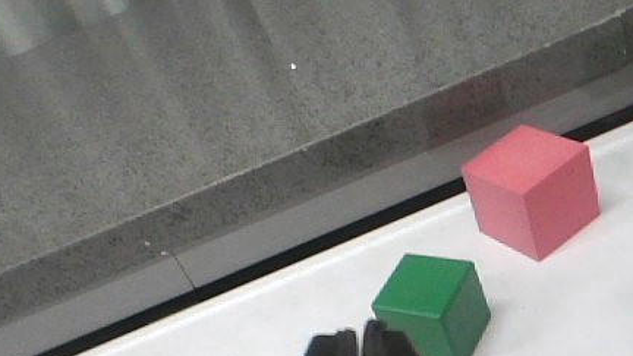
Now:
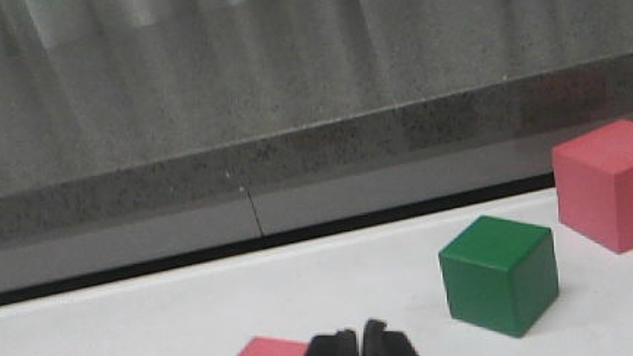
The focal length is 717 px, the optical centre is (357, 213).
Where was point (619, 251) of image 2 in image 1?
[538, 259]
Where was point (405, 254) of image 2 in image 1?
[339, 288]
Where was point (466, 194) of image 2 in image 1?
[386, 211]
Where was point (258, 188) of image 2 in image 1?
[181, 248]
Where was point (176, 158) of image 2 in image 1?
[90, 238]
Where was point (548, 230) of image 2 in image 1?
[471, 264]
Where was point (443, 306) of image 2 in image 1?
hidden
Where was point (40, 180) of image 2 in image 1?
out of view
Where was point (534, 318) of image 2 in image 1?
[471, 349]
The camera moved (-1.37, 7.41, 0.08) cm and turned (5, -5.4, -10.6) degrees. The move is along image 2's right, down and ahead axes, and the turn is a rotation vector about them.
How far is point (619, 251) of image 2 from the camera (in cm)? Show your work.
In image 1: (538, 259)
Lens distortion: small
Without the rotation = (538, 259) rotated by (-5, 5.4, 10.6) degrees = (596, 365)
Shift in y = 365 − 251 = 114 px
Pixels from centre = 365 − 213 = 152 px
Depth = (focal length × move down − pixels from centre × move ahead) / shift = (717 × 7.41 − 152 × 0.08) / 114 = (5312.97 − 12.16) / 114 = 5300.81 / 114 = 46.5 cm
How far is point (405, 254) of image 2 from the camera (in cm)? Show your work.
In image 1: (339, 288)
Lens distortion: small
Without the rotation = (339, 288) rotated by (-5, 5.4, 10.6) degrees = (387, 353)
Shift in y = 353 − 254 = 99 px
Pixels from centre = 353 − 213 = 140 px
Depth = (focal length × move down − pixels from centre × move ahead) / shift = (717 × 7.41 − 140 × 0.08) / 99 = (5312.97 − 11.2) / 99 = 5301.77 / 99 = 53.6 cm
